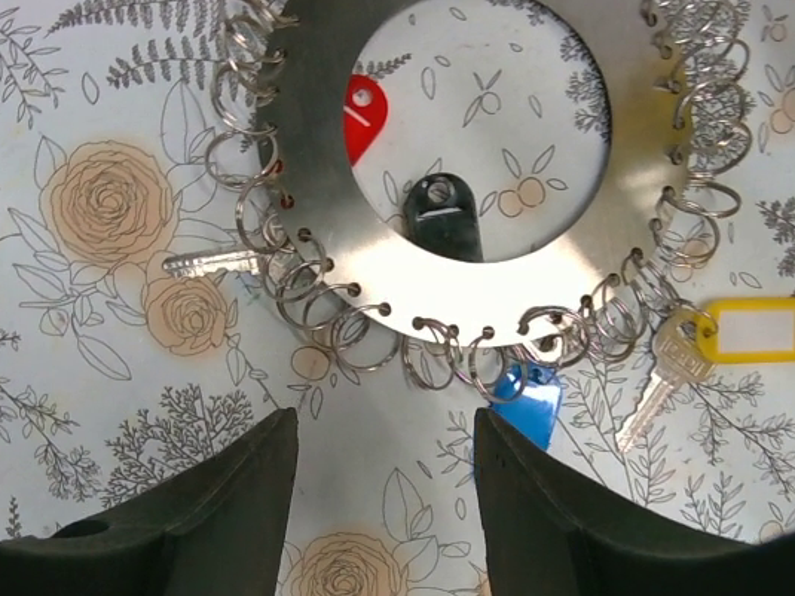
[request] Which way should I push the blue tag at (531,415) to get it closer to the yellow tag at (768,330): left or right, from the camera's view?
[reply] right
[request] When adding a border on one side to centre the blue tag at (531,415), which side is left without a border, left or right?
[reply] left
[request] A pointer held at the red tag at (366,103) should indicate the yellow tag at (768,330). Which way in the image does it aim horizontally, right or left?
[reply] right
